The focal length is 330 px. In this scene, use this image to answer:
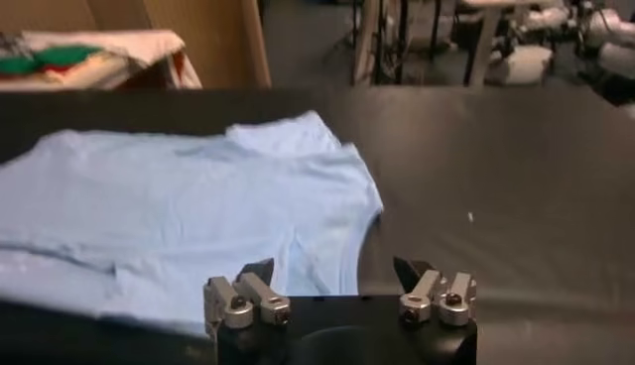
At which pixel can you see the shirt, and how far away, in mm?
(189, 208), 407 mm

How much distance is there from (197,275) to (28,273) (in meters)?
0.181

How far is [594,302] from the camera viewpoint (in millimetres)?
284

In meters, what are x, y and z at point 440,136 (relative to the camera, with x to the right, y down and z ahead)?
(0.190, -0.082, 0.515)

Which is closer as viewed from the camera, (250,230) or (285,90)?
(250,230)

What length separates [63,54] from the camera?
2.954ft

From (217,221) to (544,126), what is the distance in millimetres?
519

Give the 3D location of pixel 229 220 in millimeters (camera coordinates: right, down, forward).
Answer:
(-106, 38, 385)

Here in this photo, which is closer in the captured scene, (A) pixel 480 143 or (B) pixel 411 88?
(A) pixel 480 143

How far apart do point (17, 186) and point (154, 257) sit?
0.970ft

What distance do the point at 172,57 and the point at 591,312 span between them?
142.7 centimetres

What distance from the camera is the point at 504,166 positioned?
446 millimetres

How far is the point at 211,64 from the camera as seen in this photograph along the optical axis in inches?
77.64

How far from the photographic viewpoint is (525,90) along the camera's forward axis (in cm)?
62.4

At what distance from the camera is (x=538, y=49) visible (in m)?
2.476

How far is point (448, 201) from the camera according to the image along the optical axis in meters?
0.397

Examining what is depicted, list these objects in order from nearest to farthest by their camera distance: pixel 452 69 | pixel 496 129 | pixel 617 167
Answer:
1. pixel 617 167
2. pixel 496 129
3. pixel 452 69

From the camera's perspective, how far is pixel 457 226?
36.4 centimetres
